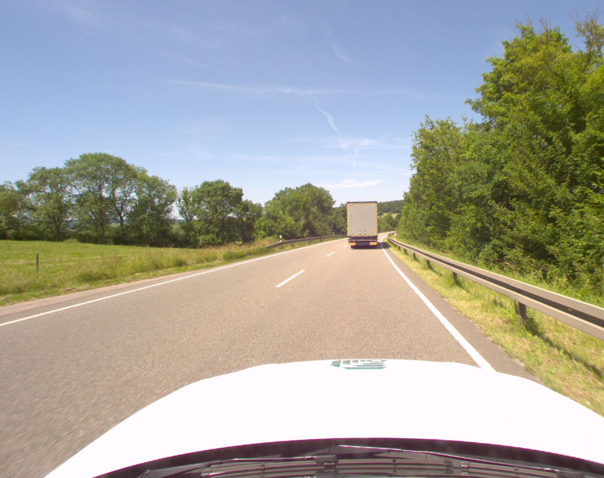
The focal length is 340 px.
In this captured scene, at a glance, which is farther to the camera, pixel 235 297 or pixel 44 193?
pixel 44 193

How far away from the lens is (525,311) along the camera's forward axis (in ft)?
15.7

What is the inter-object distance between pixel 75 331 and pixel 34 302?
384 centimetres

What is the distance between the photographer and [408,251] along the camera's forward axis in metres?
20.3

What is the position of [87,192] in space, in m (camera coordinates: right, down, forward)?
(-47.38, -10.41, 85.87)

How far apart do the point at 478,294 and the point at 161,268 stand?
47.4 ft

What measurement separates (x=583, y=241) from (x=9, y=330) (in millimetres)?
11614

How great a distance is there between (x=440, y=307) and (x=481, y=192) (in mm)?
7998

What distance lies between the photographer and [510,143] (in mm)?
12243

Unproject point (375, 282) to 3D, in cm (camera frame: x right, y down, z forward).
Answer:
(224, 128, 1000)

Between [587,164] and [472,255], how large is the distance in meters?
5.86

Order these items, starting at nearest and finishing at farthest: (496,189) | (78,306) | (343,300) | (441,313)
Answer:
1. (441,313)
2. (343,300)
3. (78,306)
4. (496,189)

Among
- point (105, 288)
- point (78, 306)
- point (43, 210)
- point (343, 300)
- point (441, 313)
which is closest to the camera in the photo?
point (441, 313)

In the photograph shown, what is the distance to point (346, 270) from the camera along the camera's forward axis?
13188mm

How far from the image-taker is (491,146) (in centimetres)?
1302

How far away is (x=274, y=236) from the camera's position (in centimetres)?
4246

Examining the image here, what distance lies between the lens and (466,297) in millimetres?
6817

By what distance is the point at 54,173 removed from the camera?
8345 centimetres

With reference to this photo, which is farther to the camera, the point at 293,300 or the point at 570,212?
the point at 570,212

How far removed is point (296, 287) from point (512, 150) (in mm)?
9861

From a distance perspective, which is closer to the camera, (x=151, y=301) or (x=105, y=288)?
(x=151, y=301)

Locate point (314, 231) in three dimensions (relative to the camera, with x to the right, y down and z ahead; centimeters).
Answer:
(264, -129, 5946)

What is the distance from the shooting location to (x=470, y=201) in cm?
1432
